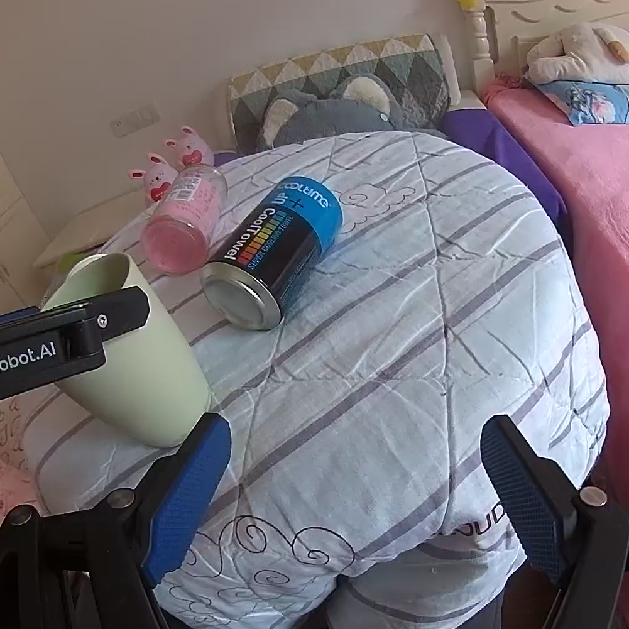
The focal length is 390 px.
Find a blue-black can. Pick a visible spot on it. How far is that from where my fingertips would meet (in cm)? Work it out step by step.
Where the fingertips would meet: pixel (356, 427), depth ≈ 12.9 cm
Blue-black can: pixel (254, 278), depth ≈ 23.0 cm
Ahead = object depth - fingertip depth = 23.0 - 12.9 = 10.1 cm
Right of the fingertips ≈ -6.1 cm
Down from the fingertips ≈ -6.2 cm
Straight-line distance = √(ahead² + right² + down²) = √(10.1² + (-6.1)² + (-6.2)²) = 13.3 cm
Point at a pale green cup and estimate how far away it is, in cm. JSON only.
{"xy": [149, 389], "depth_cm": 17.5}
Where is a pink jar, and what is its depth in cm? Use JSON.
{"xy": [177, 230], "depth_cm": 32.2}
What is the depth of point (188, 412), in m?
0.206
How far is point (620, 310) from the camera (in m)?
0.449
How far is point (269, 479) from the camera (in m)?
0.181
